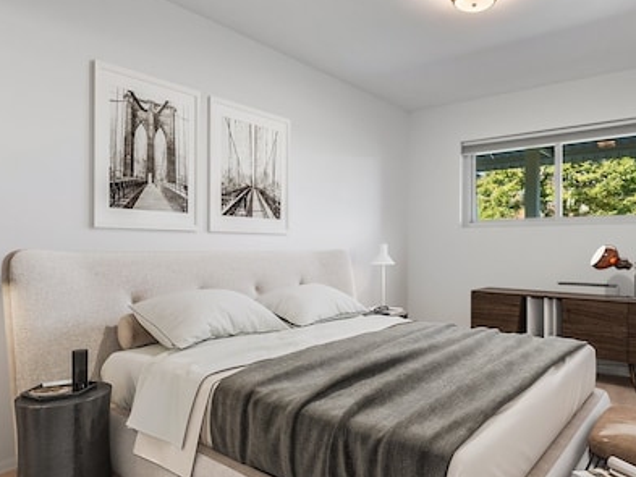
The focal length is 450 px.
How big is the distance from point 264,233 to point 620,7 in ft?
9.30

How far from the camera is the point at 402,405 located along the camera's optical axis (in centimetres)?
145

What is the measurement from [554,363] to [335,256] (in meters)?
2.20

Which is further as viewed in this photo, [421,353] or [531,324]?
[531,324]

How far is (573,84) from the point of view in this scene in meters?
3.71

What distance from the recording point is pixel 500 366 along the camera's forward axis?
1780 millimetres

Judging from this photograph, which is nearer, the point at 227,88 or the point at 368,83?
the point at 227,88

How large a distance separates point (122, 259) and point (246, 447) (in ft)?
4.73

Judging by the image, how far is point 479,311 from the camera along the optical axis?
3.81 m

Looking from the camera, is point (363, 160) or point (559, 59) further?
point (363, 160)

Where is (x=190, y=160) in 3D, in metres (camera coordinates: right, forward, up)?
(-0.79, 3.08, 0.50)

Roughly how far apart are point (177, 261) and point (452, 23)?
2.35 m

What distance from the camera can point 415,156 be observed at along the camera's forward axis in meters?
4.92

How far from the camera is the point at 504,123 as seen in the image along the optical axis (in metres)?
4.18

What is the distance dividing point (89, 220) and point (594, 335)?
11.5 feet

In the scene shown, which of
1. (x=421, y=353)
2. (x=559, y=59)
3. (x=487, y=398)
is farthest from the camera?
(x=559, y=59)

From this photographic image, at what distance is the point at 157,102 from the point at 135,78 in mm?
170

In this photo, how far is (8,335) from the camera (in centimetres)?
229

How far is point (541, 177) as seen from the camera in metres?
4.05

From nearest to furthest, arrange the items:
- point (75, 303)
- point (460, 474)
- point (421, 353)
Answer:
1. point (460, 474)
2. point (421, 353)
3. point (75, 303)

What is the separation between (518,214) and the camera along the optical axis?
419 centimetres

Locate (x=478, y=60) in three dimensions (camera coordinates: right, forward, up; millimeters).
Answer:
(1307, 3451, 1439)

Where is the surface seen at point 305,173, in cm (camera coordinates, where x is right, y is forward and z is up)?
(-8, 384, 55)
